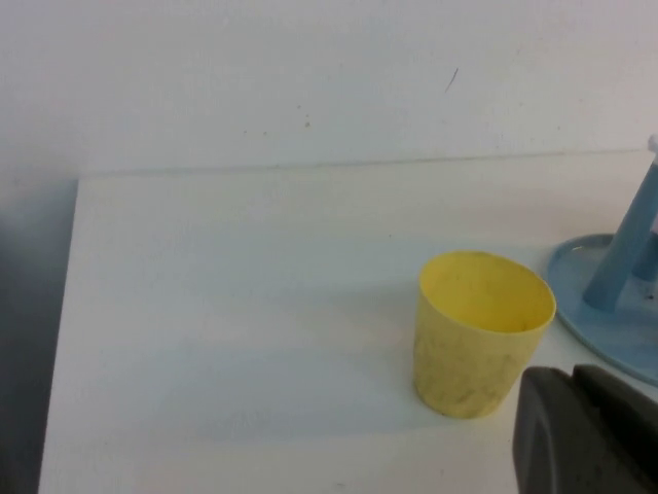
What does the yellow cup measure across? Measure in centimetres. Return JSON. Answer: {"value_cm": 7.1}
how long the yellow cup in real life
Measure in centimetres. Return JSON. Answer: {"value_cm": 10.3}
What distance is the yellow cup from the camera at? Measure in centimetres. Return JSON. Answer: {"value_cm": 33.7}
